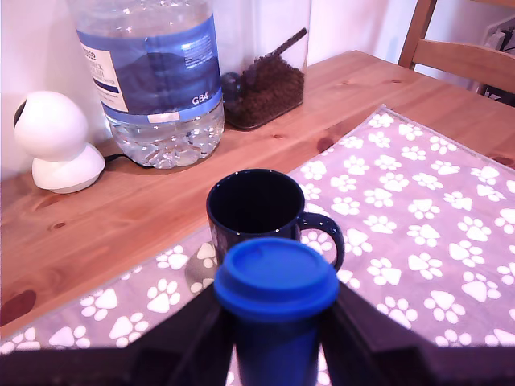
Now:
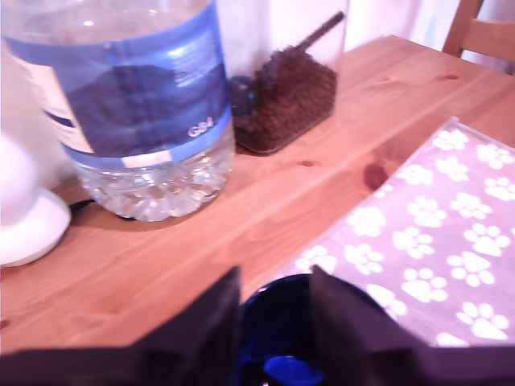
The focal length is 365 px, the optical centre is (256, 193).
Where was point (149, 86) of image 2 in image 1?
[168, 66]
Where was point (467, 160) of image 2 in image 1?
[390, 134]
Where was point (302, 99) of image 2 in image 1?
[277, 90]
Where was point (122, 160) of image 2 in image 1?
[148, 117]
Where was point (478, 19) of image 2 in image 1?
[425, 39]
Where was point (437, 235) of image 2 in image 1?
[360, 179]
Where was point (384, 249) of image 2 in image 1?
[322, 186]
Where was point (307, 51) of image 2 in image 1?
[281, 56]
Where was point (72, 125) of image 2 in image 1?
[117, 91]
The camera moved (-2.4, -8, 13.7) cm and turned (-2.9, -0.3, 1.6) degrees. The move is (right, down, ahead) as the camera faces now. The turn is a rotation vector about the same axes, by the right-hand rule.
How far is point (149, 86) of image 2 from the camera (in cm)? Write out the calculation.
Match in image 1: (168, 66)
Lens distortion: small
Corrected for the turn = (168, 66) rotated by (2.9, 0.3, -1.6) degrees = (165, 48)
Shift in y = 48 - 86 = -38 px
Pixels from centre = 48 - 193 = -145 px
Depth = (focal length · move down - pixels from centre · move ahead) / shift = (365 · (-8) - (-145) · 13.7) / (-38) = (-2920 - (-1986.5)) / (-38) = -933.5 / (-38) = 24.6 cm
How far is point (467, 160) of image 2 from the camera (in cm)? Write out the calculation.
Match in image 1: (390, 134)
Lens distortion: small
Corrected for the turn = (390, 134) rotated by (2.9, 0.3, -1.6) degrees = (392, 111)
Shift in x = 392 - 467 = -75 px
Pixels from centre = 392 - 256 = 136 px
Depth = (focal length · move right - pixels from centre · move ahead) / shift = (365 · (-2.4) - 136 · 13.7) / (-75) = (-876 - 1863.2) / (-75) = -2739.2 / (-75) = 36.5 cm
